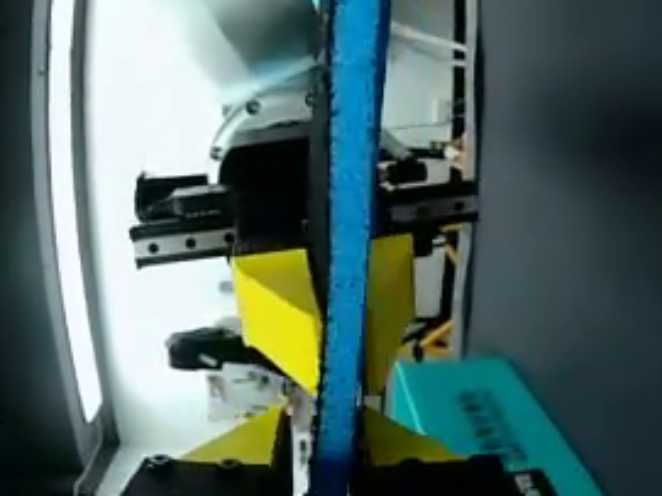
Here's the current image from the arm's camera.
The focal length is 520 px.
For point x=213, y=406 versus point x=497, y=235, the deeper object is point x=213, y=406.
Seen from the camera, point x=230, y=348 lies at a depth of 2.60 m.
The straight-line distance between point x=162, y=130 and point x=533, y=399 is 2.88 m.
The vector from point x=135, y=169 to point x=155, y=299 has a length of 0.87 m.
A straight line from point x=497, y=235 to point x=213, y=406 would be 3.22 m long.
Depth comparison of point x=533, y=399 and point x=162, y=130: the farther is point x=162, y=130.
